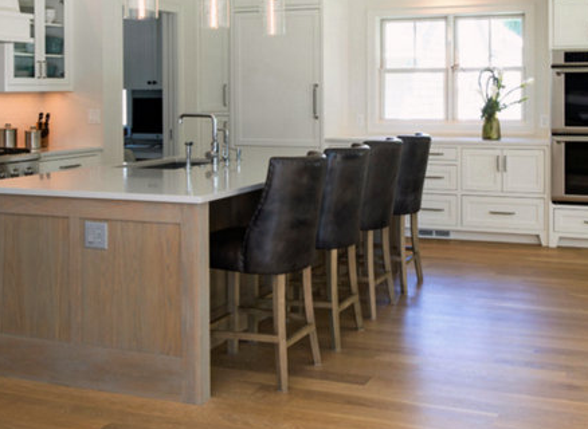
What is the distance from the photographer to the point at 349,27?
8.24 metres

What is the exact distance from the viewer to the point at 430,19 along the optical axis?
798 cm

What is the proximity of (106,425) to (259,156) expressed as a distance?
263 cm

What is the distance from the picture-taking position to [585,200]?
697 centimetres

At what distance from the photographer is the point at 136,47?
28.3 ft

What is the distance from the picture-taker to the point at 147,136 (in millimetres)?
8452

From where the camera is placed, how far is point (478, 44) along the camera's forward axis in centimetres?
784

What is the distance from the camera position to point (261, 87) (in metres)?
7.99

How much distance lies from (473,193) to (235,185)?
13.1 ft

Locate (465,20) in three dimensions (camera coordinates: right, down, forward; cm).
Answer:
(153, -173, 788)

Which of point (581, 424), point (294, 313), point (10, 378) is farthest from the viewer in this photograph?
point (294, 313)

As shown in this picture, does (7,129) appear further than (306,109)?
No

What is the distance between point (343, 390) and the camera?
369 centimetres

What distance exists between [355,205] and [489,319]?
3.64ft

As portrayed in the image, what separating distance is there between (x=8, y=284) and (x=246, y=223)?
1.30 metres

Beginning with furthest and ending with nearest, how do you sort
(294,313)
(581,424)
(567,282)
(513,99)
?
(513,99)
(567,282)
(294,313)
(581,424)

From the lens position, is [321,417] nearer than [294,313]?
Yes

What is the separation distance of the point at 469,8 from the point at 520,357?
4457 mm

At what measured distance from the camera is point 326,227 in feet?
13.7

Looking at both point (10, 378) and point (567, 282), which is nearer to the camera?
point (10, 378)

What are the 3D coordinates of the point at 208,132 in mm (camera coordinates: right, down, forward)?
(-798, -776, 8351)

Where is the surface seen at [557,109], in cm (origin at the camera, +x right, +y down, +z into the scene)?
(208, -83, 695)

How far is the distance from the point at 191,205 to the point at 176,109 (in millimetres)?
4527
